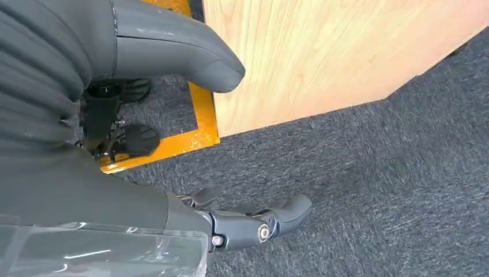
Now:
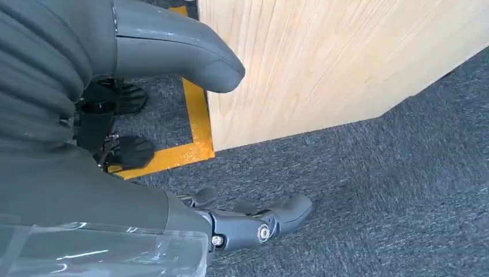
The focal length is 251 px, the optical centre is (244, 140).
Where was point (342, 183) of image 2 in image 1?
[348, 166]
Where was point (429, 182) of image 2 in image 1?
[436, 163]
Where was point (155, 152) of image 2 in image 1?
[161, 140]
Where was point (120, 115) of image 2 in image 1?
[125, 103]
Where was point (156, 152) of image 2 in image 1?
[161, 139]
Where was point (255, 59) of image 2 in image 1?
[259, 36]
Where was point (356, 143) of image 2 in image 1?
[361, 126]
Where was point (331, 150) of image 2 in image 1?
[337, 134]
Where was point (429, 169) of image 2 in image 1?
[436, 150]
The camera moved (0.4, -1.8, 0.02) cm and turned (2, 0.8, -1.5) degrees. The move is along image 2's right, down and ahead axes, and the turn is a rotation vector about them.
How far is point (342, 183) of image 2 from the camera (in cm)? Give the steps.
In image 1: (348, 166)
Lens distortion: small
Corrected for the turn = (348, 166) rotated by (-2, -0.8, 1.5) degrees = (344, 177)
Shift in y = 177 - 183 = -6 px, too small to triangulate
Estimated depth: about 76.9 cm
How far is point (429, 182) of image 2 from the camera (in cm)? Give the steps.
In image 1: (436, 163)
Lens distortion: small
Corrected for the turn = (436, 163) rotated by (-2, -0.8, 1.5) degrees = (431, 177)
Shift in y = 177 - 182 = -5 px, too small to triangulate
Estimated depth: about 78.6 cm
